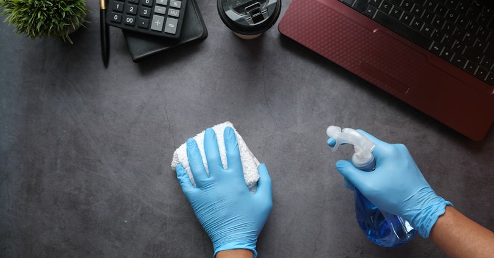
**If I drew a straight line from the glove cuff at 429,216 to the blue nitrile glove at 396,185, how long would it be?
A. 11.4cm
B. 3.0cm
C. 5.8cm**
C

**the camera and the folded microfiber towel less than 50cm apart?
A. Yes
B. No**
B

**The blue spray bottle at 364,208 from the folded microfiber towel at 243,149, distance?
A. 75.5cm
B. 19.9cm
C. 10.2cm
D. 38.8cm**
B

